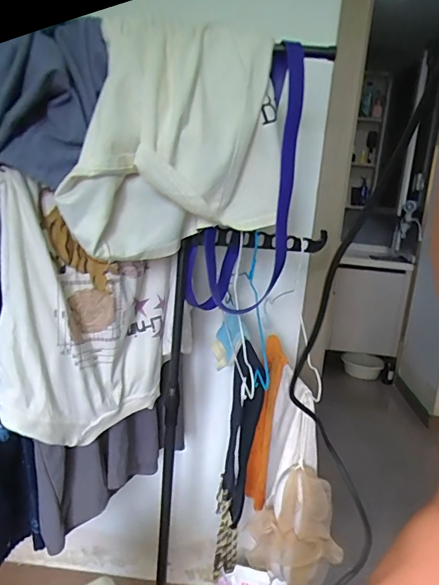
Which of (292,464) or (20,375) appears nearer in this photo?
(20,375)

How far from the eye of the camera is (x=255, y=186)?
75.4 cm

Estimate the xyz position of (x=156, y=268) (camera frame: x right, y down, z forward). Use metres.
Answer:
(-0.119, -0.046, 0.837)

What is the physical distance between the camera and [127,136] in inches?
24.43

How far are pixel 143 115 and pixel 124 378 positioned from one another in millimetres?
458

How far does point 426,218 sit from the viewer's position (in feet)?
8.13

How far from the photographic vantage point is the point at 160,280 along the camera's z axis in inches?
33.47

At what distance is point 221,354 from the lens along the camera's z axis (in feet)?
3.00

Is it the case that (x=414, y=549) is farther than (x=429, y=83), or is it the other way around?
(x=429, y=83)

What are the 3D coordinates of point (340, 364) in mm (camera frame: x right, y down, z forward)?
(762, 454, 2777)

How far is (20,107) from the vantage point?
63.4cm

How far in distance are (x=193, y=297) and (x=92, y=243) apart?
24.4 centimetres

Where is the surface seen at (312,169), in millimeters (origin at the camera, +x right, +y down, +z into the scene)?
(198, -263, 941)

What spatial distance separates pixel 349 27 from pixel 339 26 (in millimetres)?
20

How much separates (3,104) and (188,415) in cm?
76.8

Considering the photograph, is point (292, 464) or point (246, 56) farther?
point (292, 464)

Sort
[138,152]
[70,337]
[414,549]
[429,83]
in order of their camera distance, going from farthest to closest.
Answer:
[429,83] → [70,337] → [138,152] → [414,549]

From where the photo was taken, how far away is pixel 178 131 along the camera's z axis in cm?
64.7

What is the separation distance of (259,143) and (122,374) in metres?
0.47

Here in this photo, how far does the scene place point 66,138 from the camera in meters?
0.66

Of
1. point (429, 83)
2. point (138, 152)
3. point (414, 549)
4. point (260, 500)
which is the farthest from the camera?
point (429, 83)

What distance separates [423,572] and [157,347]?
58.9 centimetres

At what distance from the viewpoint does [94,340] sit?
0.76 m
